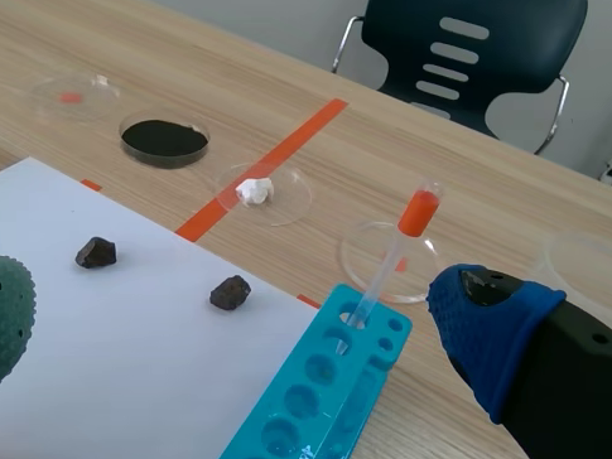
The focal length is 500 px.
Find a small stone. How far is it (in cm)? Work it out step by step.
Pixel: (99, 252)
Endpoints: (78, 252), (115, 252)
Span in pixels = 115 - 78 = 37 px
Real span ~ 2.5 cm
Distance from the camera = focal length * real span / span in pixels = 500 * 2.5 / 37 = 33.8 cm
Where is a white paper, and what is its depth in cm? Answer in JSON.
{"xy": [138, 378], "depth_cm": 31.1}
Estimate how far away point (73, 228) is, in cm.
39.0
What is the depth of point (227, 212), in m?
0.435
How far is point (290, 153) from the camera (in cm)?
51.6
